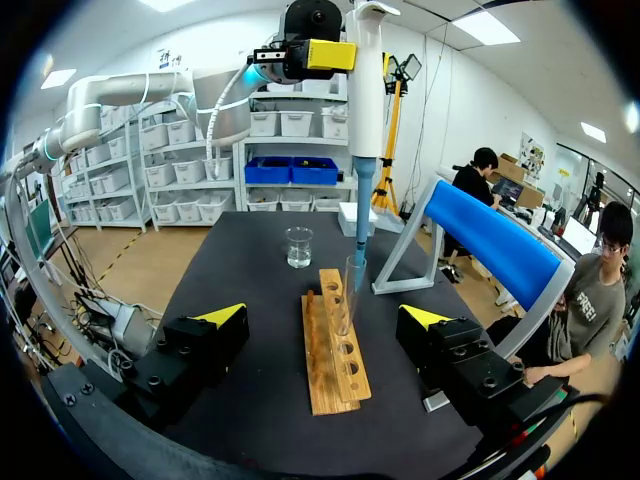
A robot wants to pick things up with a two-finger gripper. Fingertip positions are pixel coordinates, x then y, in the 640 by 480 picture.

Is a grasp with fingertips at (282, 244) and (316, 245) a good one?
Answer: Yes

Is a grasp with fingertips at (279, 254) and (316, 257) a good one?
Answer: No

